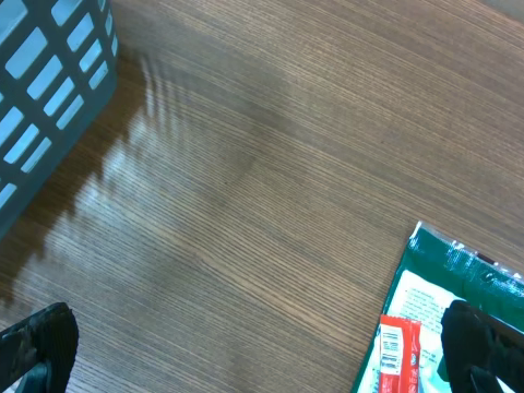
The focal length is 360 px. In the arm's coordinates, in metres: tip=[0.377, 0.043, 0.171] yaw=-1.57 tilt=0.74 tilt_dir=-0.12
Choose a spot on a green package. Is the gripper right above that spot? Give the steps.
Green package: pixel (447, 273)
Spot straight below the gripper: (234, 307)
Offset right in the picture ~ 0.176 m
Offset up in the picture ~ 0.028 m
Picture right, in the arm's axes = (cos(yaw), sin(yaw)) = (cos(-1.57), sin(-1.57)) = (0.001, -1.000)
Picture up, in the arm's axes = (-sin(yaw), cos(yaw)) = (1.000, 0.001)
Move = offset right * picture right + offset up * picture up = 0.176 * (0.001, -1.000) + 0.028 * (1.000, 0.001) = (0.028, -0.176) m
New position = tip + move = (0.377, 0.043) + (0.028, -0.176) = (0.405, -0.133) m
Length of the move = sqrt(0.028**2 + (-0.176)**2) = 0.178 m
Lined up (within 0.02 m)? 0.178 >= 0.02, so no
